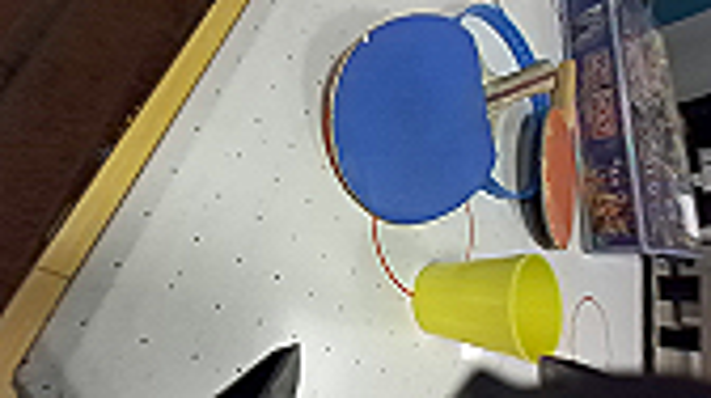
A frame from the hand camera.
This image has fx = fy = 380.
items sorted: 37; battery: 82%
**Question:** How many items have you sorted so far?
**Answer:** 37 items

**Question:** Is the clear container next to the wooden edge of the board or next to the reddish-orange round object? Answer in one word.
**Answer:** Object

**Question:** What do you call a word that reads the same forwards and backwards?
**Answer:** A word that reads the same both ways is called a palindrome.

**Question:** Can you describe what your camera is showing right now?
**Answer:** I see a white dotted board with a wooden edge, holding a blue paddle and a yellow cup, with a clear container and some other items along one side.

**Question:** Need the closer of the blue paddle at (412, 116) and the yellow cup at (488, 306) to the camera. Answer in a sentence.
**Answer:** Looking at the blue paddle at (412, 116) and the yellow cup at (488, 306), what sits nearer the lens is the yellow cup.

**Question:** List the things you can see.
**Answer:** I can see a blue paddle, a yellow cup, a reddish-orange round object, a clear container and a white dotted board with a wooden edge.

